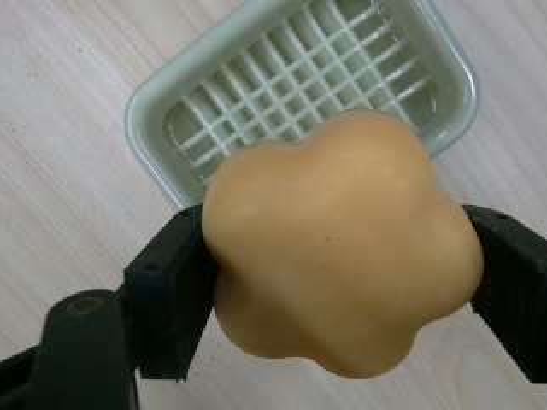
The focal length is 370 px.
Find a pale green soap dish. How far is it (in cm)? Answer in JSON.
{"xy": [301, 60], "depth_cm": 15.2}
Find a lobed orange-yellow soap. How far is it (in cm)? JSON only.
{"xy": [342, 241], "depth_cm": 7.2}
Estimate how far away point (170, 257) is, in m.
0.071
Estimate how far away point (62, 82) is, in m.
0.166
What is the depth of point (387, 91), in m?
0.154
